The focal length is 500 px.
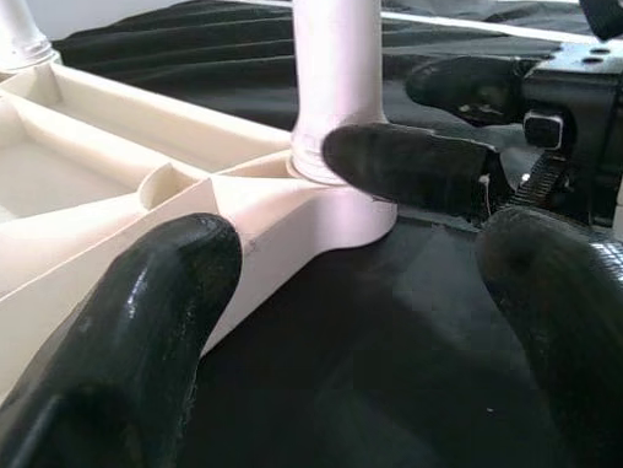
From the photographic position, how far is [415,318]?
19.0 cm

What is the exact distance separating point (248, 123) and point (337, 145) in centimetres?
8.9

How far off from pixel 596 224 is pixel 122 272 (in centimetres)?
13.3

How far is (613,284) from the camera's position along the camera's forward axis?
65 millimetres

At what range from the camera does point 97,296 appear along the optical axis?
0.069 meters

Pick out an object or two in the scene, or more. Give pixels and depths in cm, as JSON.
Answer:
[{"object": "leg", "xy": [335, 41], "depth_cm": 17.3}]

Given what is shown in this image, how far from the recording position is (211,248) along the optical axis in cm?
8.6

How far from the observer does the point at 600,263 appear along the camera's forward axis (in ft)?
0.225

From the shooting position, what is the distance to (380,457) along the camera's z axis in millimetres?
148

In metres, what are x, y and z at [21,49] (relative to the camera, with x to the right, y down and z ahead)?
(-0.214, -0.136, 0.366)

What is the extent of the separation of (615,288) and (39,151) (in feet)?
1.090

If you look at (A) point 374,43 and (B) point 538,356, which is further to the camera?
(A) point 374,43

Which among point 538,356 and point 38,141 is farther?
point 38,141

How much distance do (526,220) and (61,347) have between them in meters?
0.073

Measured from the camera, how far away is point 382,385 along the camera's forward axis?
16.8cm

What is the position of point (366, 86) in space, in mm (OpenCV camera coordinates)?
(20, -54, 183)

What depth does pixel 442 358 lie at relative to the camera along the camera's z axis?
0.173m

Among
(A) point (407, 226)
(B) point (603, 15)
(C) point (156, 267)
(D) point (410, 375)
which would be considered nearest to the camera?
(C) point (156, 267)
